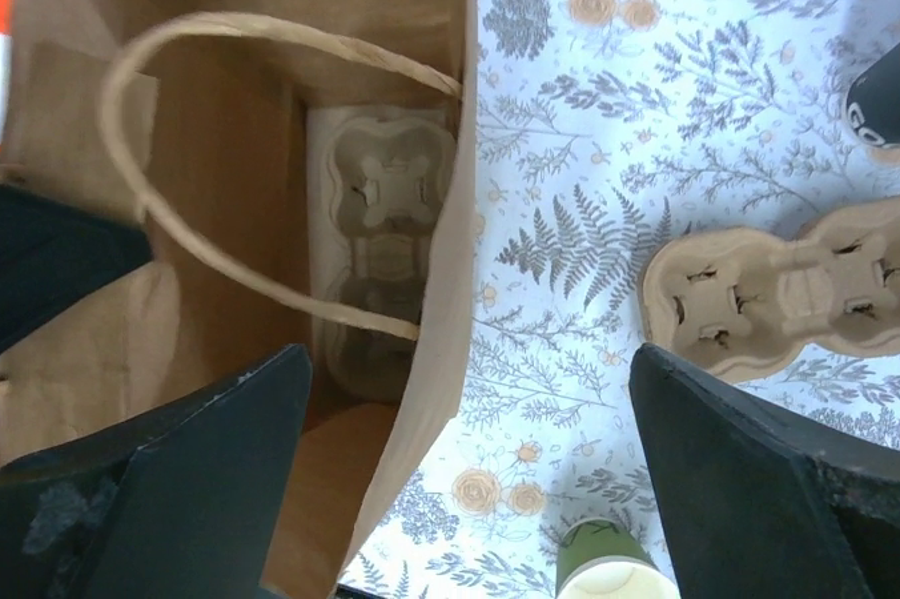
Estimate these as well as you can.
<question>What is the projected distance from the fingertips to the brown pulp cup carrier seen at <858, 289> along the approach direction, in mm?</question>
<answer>around 191mm</answer>
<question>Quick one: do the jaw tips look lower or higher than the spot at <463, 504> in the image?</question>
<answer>higher</answer>
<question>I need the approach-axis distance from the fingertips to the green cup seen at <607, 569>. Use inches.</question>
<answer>around 0.6in</answer>
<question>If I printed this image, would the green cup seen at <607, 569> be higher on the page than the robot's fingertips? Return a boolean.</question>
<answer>false</answer>
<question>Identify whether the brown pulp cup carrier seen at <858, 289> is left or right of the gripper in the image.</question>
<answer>right</answer>
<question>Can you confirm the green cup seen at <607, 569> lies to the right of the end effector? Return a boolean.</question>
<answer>true</answer>
